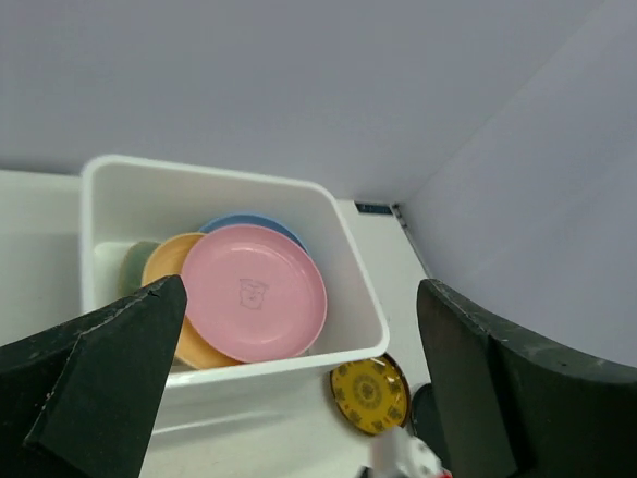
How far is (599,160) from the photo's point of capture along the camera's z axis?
28.53 inches

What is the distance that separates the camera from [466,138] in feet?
3.007

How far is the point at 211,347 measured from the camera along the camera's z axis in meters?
0.494

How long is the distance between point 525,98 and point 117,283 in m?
0.792

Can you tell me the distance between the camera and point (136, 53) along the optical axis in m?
0.522

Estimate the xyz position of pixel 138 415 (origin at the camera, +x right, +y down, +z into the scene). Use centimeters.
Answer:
(-4.8, 4.7, 11.4)

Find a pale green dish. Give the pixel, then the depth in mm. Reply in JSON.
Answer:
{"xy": [136, 262], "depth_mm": 535}

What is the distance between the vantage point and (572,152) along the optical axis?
2.492ft

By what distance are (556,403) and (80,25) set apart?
0.574 metres

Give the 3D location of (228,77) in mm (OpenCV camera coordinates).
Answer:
(-127, -226, 595)

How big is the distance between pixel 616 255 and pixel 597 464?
789mm

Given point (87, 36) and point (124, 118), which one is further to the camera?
point (124, 118)

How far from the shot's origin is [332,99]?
69.5 centimetres

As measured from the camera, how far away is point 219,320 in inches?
20.58

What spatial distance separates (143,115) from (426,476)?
0.563 m

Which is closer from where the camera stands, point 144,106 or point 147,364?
point 147,364

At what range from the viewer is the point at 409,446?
0.275 m

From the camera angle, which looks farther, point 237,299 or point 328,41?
point 328,41
